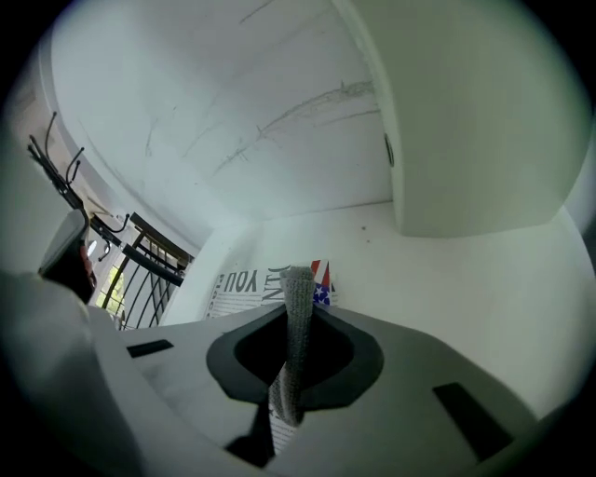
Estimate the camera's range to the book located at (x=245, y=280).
Approximately 16 cm.
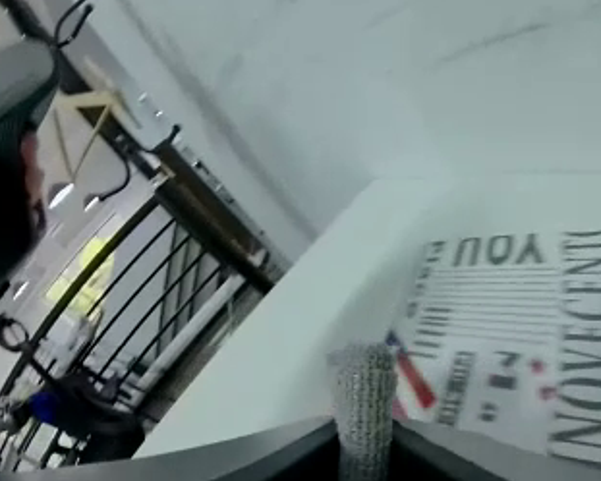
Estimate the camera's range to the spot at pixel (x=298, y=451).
Approximately 7 cm.
